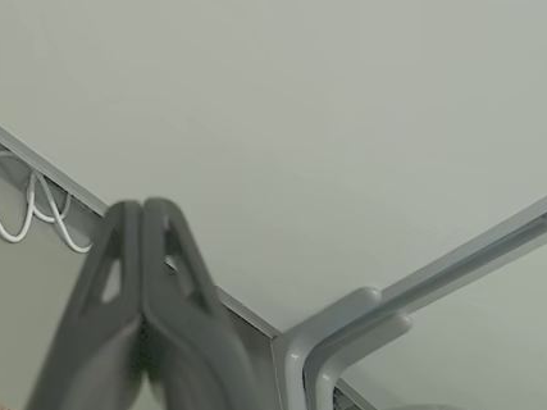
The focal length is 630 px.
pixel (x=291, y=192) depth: 84.4 cm
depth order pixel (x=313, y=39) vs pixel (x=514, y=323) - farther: Pixel (x=514, y=323)
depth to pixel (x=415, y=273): 95.3 cm
